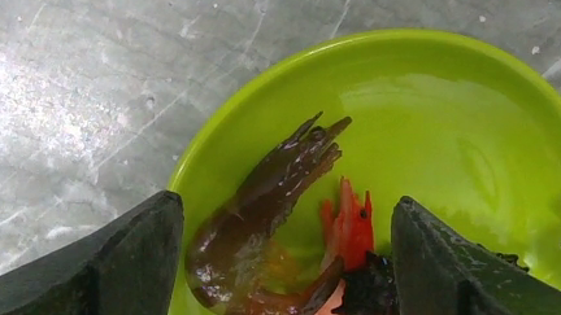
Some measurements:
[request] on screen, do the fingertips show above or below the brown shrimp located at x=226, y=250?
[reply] The fingertips appear above the brown shrimp located at x=226, y=250 in the picture.
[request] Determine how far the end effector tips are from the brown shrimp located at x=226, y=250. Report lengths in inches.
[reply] Straight-line range from the fingertips to the brown shrimp located at x=226, y=250: 1.3 inches.
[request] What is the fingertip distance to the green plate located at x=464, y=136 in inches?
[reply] Right now, the green plate located at x=464, y=136 is 2.9 inches from the gripper tips.
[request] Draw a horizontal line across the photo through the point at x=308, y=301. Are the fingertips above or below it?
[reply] In the photo, the fingertips are above the point at x=308, y=301.
